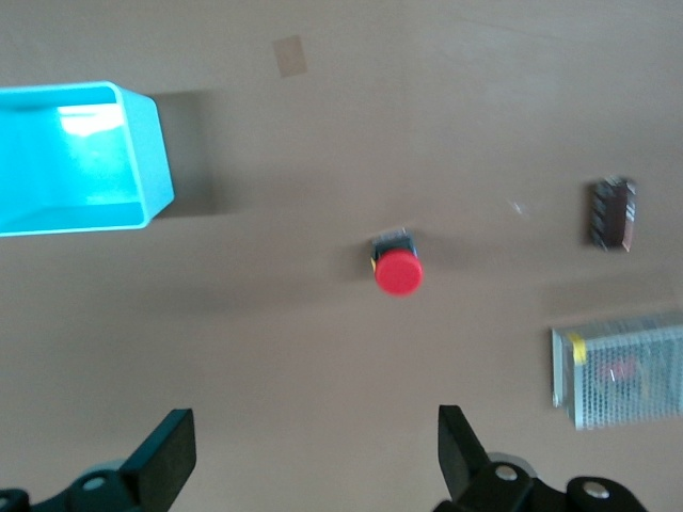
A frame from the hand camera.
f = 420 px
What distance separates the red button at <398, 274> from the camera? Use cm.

33.3 cm

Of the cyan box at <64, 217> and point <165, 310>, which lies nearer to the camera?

the cyan box at <64, 217>

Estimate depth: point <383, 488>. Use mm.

502 mm

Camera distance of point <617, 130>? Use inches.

14.2 in

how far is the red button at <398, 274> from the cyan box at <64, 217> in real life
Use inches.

11.7 in

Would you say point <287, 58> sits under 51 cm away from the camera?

yes

